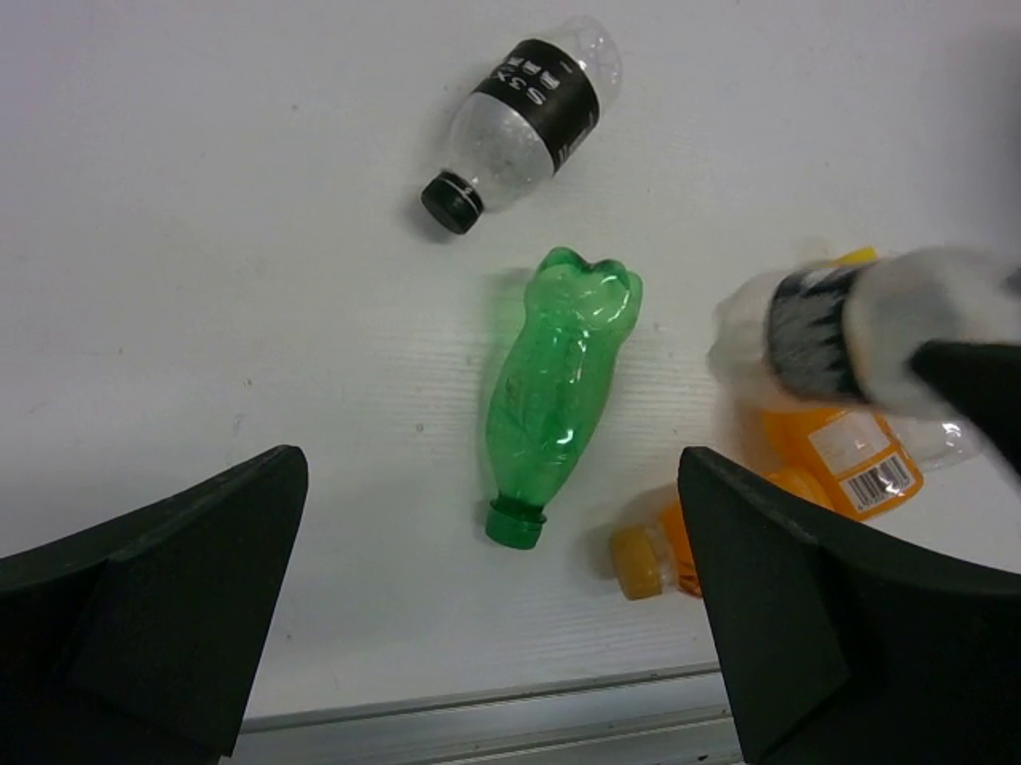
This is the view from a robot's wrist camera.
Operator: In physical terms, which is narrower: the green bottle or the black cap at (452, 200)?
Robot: the black cap
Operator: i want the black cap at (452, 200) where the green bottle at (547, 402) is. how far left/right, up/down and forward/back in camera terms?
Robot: 4.8cm right / 10.4cm down / 1.3cm back
